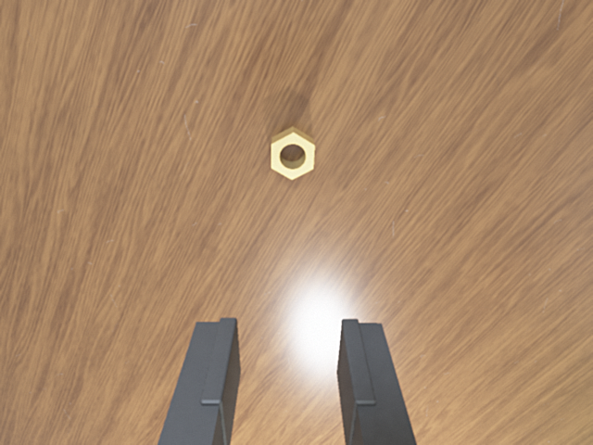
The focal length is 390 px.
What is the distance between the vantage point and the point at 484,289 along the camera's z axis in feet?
1.26

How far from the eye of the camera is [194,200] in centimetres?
32.5

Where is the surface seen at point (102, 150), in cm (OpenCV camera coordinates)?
(-15.1, -5.6, 30.1)

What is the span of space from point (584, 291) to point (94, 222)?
0.47m

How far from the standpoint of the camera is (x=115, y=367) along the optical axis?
1.381 ft

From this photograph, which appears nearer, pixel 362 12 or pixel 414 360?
pixel 362 12

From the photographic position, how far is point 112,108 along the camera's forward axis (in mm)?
285

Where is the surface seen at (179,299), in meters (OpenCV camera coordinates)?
(-0.115, 0.076, 0.377)

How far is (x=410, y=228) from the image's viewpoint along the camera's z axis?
0.35 metres

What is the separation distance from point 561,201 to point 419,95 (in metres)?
0.17

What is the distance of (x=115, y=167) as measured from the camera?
308 mm

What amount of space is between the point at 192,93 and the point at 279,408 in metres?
0.37

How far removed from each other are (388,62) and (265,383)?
0.36 metres

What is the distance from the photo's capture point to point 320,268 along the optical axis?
365 mm

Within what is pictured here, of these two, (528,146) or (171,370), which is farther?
(171,370)

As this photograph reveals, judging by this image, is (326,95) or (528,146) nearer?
(326,95)

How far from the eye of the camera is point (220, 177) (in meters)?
0.32

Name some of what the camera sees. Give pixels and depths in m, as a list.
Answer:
- nut (296,165): 0.302 m
